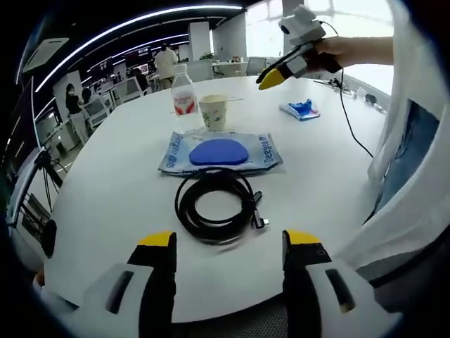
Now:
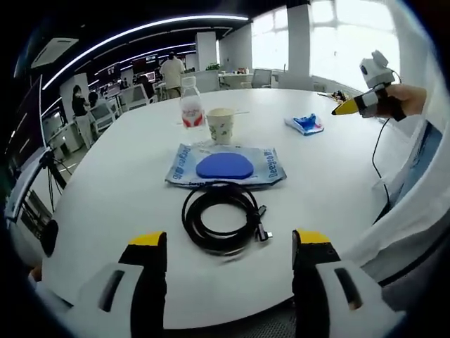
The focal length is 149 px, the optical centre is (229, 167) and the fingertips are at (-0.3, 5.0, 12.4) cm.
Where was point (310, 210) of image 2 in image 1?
[307, 195]
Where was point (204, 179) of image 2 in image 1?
[197, 166]
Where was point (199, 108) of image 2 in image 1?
[191, 95]
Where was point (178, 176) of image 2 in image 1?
[171, 165]
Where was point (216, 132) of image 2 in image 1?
[209, 119]
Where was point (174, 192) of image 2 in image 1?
[167, 181]
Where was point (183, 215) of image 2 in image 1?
[176, 205]
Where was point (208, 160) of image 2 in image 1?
[201, 147]
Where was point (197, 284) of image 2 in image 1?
[193, 276]
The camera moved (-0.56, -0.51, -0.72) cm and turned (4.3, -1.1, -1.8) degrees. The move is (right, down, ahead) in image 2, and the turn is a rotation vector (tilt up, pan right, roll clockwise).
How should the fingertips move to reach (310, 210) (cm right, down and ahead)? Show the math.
In image 1: (307, 195)
Lens distortion: too large to triangulate
Estimated depth ≈ 20.9 cm
Right of the camera ≈ 13.1 cm
Down from the camera ≈ 7.0 cm
From the fingertips = (right, down, depth) - fingertips = (13.1, 7.0, 20.9) - (-0.3, 5.0, 12.4) = (13.4, 2.0, 8.5) cm
Between the fingers? no
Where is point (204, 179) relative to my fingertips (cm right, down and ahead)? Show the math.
In image 1: (197, 166)
Lens distortion: small
Without the rotation = (197, 166) rotated by (-4.3, 1.1, 1.8) degrees = (200, 176)
Parallax in x = 200 - 204 = -4 px, too small to triangulate
Estimated depth ≈ 26.6 cm
Right of the camera = (x - centre x) × depth / focal length = (204 - 229) × 26.6 / 149 = -4.5 cm
Down from the camera = (y - centre y) × depth / focal length = (179 - 167) × 26.6 / 149 = 2.1 cm
From the fingertips = (right, down, depth) - fingertips = (-4.5, 2.1, 26.6) - (-0.3, 5.0, 12.4) = (-4.2, -2.9, 14.2) cm
Between the fingers? no
